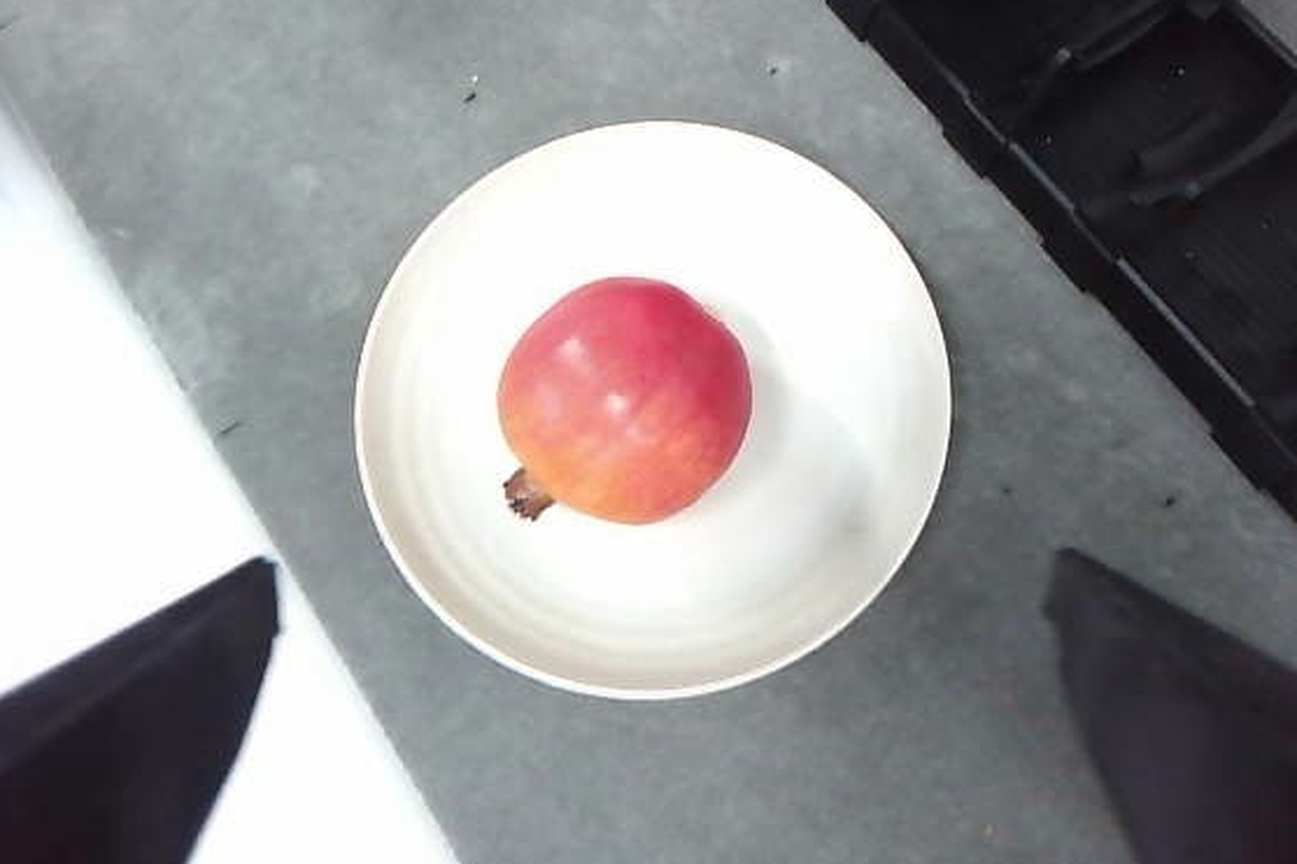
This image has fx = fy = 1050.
Q: Test: the white plate at (699, 602) width greater than 300 mm?
[A] No [B] Yes
A: [A] No
Q: Tell me the width of the pomegranate at (627, 397) in the real world.
[A] 79 mm [B] 54 mm [C] 115 mm
A: [A] 79 mm
Q: distance from the white plate at (699, 602) to the pomegranate at (627, 397)?
[A] 58 mm [B] 27 mm [C] 40 mm [D] 85 mm
A: [D] 85 mm
Q: Along the viewing direction, how far away is the white plate at (699, 602)?
[A] 652 mm [B] 349 mm
A: [B] 349 mm
